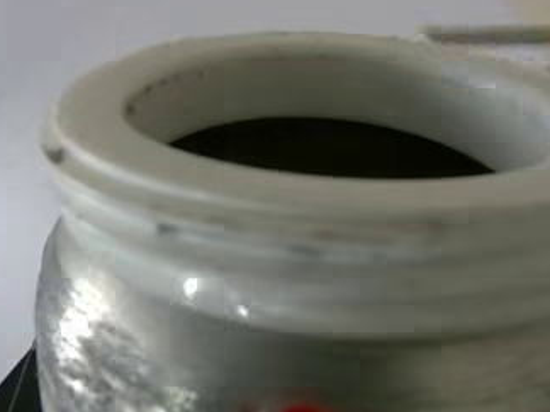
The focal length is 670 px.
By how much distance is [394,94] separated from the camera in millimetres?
68

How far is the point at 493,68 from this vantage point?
2.76 inches

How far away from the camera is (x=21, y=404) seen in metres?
0.067

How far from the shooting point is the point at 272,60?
71 millimetres

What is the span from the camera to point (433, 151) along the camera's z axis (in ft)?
0.219

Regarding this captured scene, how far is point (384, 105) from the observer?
6.8cm

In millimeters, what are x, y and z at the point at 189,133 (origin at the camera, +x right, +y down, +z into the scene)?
(-9, -7, 67)

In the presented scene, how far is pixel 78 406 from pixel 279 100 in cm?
3.6

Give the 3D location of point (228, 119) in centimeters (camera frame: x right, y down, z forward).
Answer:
(-0.5, -0.9, 6.9)

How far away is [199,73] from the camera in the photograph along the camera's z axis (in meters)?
0.066

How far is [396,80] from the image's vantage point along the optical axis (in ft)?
0.227

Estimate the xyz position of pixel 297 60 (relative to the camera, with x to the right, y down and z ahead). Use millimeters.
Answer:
(2, -15, 70)

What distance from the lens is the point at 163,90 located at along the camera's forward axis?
2.52 inches
